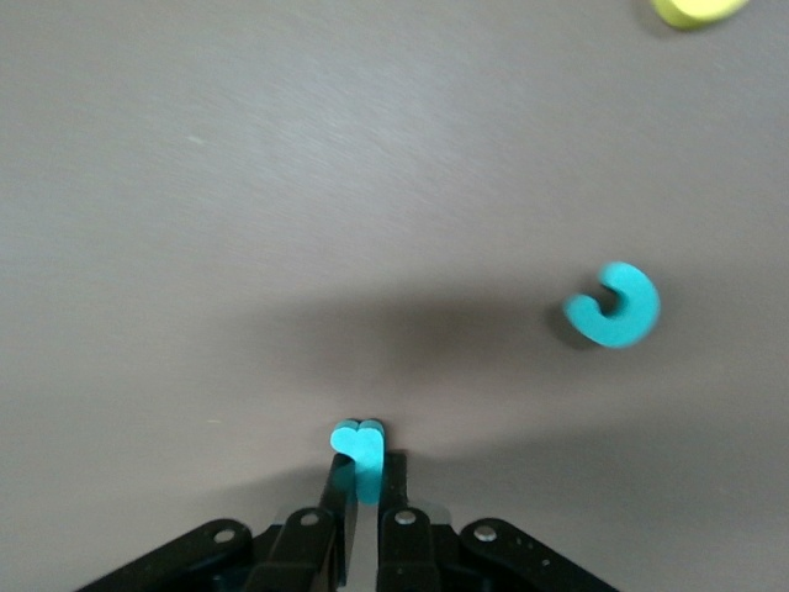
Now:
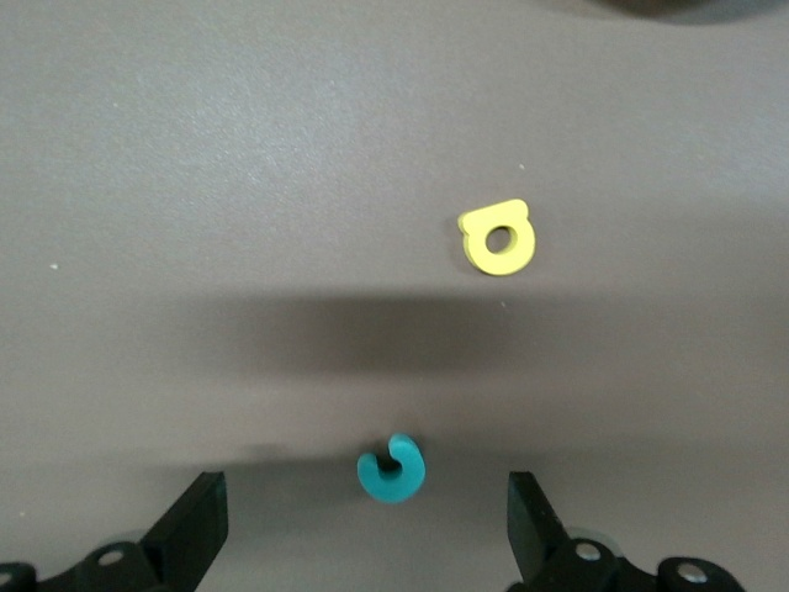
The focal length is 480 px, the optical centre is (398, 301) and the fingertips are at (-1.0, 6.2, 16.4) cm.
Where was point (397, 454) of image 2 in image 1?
[615, 282]
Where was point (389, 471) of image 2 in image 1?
[609, 310]
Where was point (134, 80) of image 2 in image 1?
out of view
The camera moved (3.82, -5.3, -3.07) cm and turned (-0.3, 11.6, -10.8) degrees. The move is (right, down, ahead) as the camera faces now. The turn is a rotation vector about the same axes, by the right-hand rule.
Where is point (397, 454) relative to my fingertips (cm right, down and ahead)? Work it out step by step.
Match in image 1: (615, 282)
Lens distortion: small
Without the rotation = (615, 282) rotated by (0.3, -11.6, 10.8) degrees = (507, 310)
Parallax in y = 310 - 454 = -144 px
Pixels from centre = 310 - 301 = 9 px
Depth = (focal length × move down - pixels from centre × move ahead) / parallax = (480 × (-5.3) - 9 × (-3.07)) / (-144) = (-2544 - (-27.63)) / (-144) = -2516.37 / (-144) = 17.5 cm
Right of the camera = (x - centre x) × depth / focal length = (397 - 398) × 17.5 / 480 = 0.0 cm
Down from the camera = (y - centre y) × depth / focal length = (454 - 301) × 17.5 / 480 = 5.6 cm
Offset = (right, down, depth) - fingertips = (0.0, 5.6, 17.5) - (-1.0, 6.2, 16.4) = (1.0, -0.6, 1.1) cm
Between the fingers? maybe
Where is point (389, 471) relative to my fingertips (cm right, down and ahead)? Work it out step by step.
Match in image 1: (609, 310)
Lens distortion: small
Without the rotation = (609, 310) rotated by (0.3, -11.6, 10.8) degrees = (497, 335)
Parallax in y = 335 - 471 = -136 px
Pixels from centre = 335 - 301 = 34 px
Depth = (focal length × move down - pixels from centre × move ahead) / parallax = (480 × (-5.3) - 34 × (-3.07)) / (-136) = (-2544 - (-104.38)) / (-136) = -2439.62 / (-136) = 17.9 cm
Right of the camera = (x - centre x) × depth / focal length = (389 - 398) × 17.9 / 480 = -0.3 cm
Down from the camera = (y - centre y) × depth / focal length = (471 - 301) × 17.9 / 480 = 6.3 cm
Offset = (right, down, depth) - fingertips = (-0.3, 6.3, 17.9) - (-1.0, 6.2, 16.4) = (0.7, 0.1, 1.5) cm
Between the fingers? maybe
